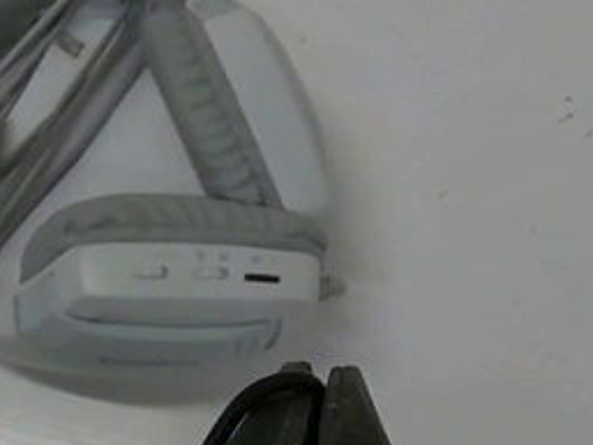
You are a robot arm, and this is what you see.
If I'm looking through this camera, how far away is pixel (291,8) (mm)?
474 millimeters
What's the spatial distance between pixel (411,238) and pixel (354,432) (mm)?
324 millimeters
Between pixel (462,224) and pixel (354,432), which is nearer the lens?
pixel (354,432)
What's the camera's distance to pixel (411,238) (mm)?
428 millimeters
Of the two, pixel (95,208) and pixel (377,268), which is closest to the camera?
pixel (95,208)
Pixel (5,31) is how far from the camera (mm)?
436 millimeters
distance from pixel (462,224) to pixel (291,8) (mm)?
144 millimeters
